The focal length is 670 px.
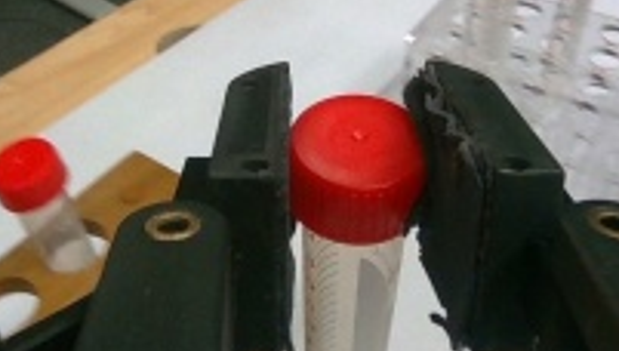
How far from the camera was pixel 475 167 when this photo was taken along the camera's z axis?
0.076 metres

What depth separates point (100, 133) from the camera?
39.7 centimetres

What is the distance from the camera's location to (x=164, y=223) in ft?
0.232

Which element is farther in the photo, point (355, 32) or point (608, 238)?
point (355, 32)

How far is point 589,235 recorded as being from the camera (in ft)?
0.228

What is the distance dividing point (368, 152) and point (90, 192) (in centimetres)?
18.2

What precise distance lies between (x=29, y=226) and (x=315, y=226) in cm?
14.1

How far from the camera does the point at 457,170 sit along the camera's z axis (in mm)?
80

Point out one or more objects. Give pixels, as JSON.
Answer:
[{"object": "clear plastic tube", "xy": [349, 346]}]

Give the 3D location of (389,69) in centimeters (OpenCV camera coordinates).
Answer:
(5.2, -7.0, 43.7)

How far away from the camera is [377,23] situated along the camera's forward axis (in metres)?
0.474

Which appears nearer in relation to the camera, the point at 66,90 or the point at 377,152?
the point at 377,152

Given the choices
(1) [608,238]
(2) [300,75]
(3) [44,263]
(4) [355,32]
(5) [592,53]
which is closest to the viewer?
(1) [608,238]

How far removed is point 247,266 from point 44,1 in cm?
178.3

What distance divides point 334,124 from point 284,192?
17 millimetres

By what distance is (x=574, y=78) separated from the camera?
31.6 centimetres

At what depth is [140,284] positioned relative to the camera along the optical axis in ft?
0.204

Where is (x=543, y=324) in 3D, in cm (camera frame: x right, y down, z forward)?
(2.6, 1.6, 7.7)
